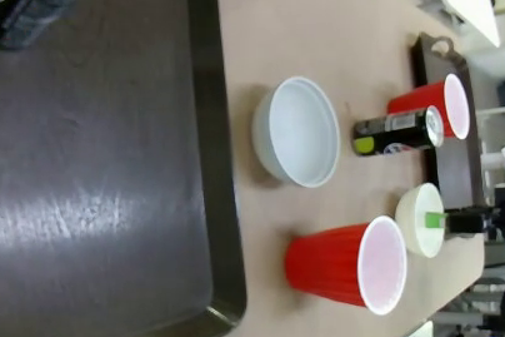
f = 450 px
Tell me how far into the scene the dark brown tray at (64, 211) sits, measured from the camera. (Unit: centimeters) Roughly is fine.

approximately 31 cm

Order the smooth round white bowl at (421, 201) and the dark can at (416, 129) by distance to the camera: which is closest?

the dark can

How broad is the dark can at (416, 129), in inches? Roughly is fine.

approximately 2 in

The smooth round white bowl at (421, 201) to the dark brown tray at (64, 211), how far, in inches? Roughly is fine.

approximately 21 in

